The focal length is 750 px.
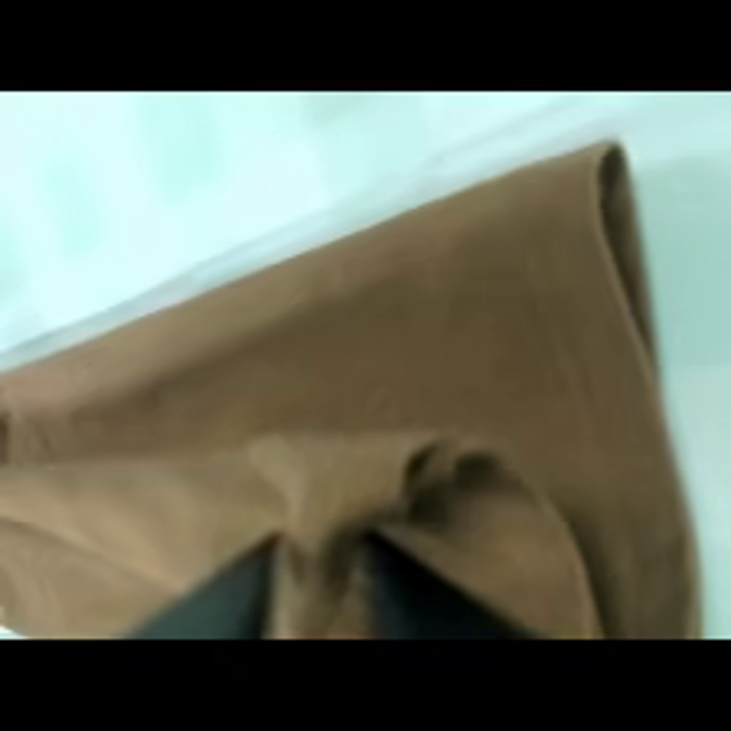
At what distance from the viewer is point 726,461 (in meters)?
0.164

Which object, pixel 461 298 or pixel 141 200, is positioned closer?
pixel 461 298

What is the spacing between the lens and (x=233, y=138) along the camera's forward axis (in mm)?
240

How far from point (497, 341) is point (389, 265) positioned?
1.41 inches

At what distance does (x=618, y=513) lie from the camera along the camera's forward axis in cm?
18.7

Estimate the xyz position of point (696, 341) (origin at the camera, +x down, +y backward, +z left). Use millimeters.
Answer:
(-14, -161, -81)

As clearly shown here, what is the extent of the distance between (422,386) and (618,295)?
0.199 ft

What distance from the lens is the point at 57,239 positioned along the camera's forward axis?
1.095 feet

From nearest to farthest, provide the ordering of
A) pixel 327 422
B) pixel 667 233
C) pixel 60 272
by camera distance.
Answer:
pixel 667 233, pixel 327 422, pixel 60 272

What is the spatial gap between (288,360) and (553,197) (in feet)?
0.317

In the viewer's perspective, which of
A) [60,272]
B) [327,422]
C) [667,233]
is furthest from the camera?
[60,272]

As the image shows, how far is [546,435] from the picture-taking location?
0.195m

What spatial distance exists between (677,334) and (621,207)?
0.099 feet

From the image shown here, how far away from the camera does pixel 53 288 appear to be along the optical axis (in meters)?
0.348

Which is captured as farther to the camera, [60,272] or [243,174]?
[60,272]

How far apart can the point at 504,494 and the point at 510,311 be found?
50mm

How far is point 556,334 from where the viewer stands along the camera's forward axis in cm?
18.4

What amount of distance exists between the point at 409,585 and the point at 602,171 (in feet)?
0.328

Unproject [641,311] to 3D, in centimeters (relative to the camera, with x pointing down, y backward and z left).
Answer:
(-2.1, -16.7, -7.2)

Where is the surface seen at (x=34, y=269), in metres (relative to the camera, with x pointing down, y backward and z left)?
(-0.065, -0.355, 0.134)

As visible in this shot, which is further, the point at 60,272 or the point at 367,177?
the point at 60,272

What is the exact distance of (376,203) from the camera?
21.0 cm

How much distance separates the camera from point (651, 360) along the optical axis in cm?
16.9
